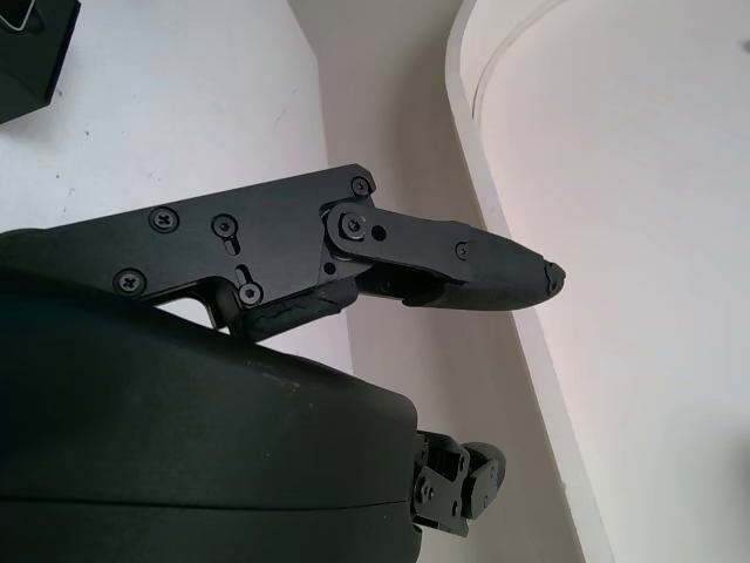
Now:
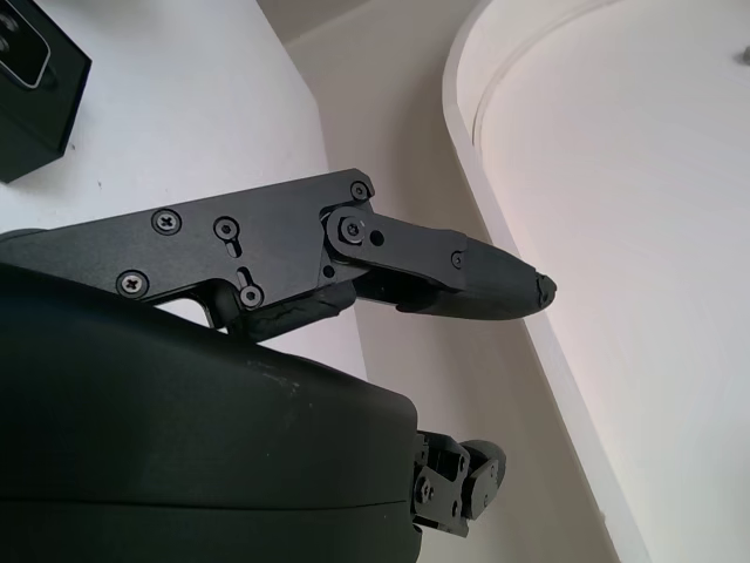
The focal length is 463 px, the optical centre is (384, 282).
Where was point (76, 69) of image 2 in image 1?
[65, 12]
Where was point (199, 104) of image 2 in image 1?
[194, 54]
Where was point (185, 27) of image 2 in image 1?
out of view
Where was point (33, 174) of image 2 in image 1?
[17, 120]
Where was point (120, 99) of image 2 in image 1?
[110, 43]
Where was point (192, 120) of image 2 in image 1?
[186, 70]
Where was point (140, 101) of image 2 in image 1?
[131, 47]
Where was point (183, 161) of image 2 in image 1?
[175, 114]
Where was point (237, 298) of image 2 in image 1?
on the gripper
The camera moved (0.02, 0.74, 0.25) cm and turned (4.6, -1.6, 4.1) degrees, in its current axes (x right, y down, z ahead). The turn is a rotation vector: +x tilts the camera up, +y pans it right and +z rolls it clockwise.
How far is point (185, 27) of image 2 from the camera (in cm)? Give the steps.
Same point in image 1: out of view, so can't triangulate
Depth ≈ 48.7 cm
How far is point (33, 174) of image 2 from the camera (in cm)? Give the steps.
Same point in image 1: (17, 120)
Lens distortion: small
Without the rotation = (17, 120) rotated by (-4.6, 1.6, -4.1) degrees = (36, 188)
Parallax in y = 188 - 174 = 14 px
Pixels from centre = 188 - 282 = -94 px
Depth = (focal length · move down - pixels from centre · move ahead) / parallax = (463 · 0.74 - (-94) · 0.25) / 14 = (342.62 - (-23.5)) / 14 = 366.12 / 14 = 26.2 cm
